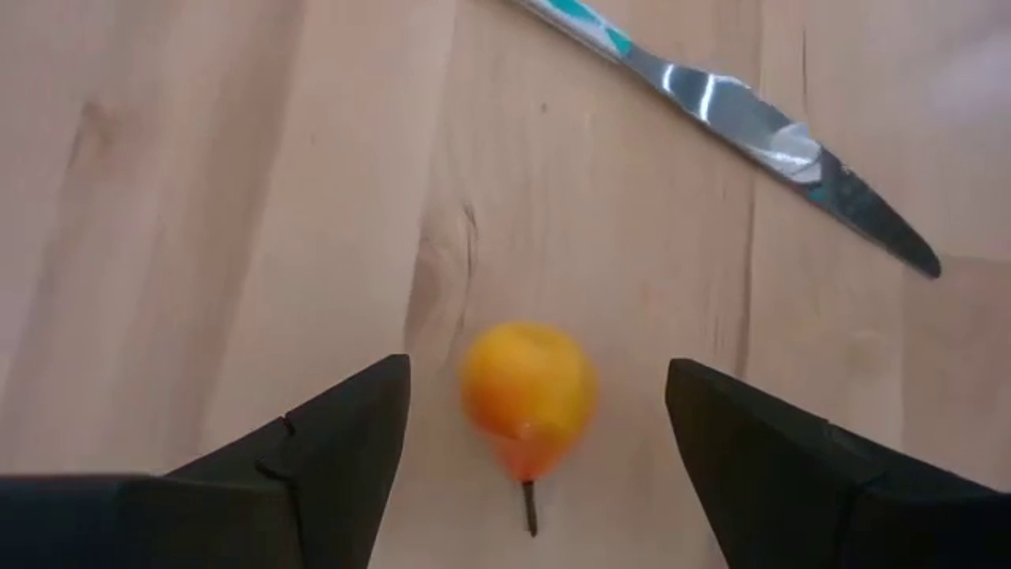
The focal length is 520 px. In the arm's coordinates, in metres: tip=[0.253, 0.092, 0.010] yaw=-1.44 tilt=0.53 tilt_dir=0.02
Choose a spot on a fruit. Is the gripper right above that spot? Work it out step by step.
Fruit: pixel (528, 376)
Going straight down, the gripper lands at: (552, 376)
Gap right in the picture ≈ -0.005 m
Gap up in the picture ≈ 0.001 m
Picture right, in the arm's axes = (cos(yaw), sin(yaw)) = (cos(-1.44), sin(-1.44)) = (0.130, -0.991)
Picture up, in the arm's axes = (-sin(yaw), cos(yaw)) = (0.991, 0.130)
Move = gap right · picture right + gap up · picture up = -0.005 · (0.130, -0.991) + 0.001 · (0.991, 0.130) = (0.000, 0.005) m
Goal = tip + move = (0.253, 0.092) + (0.000, 0.005) = (0.253, 0.097) m
Distance to move = √(0.000² + 0.005²) = 0.005 m
Lined up (within 0.02 m)? 0.005 < 0.02, so yes
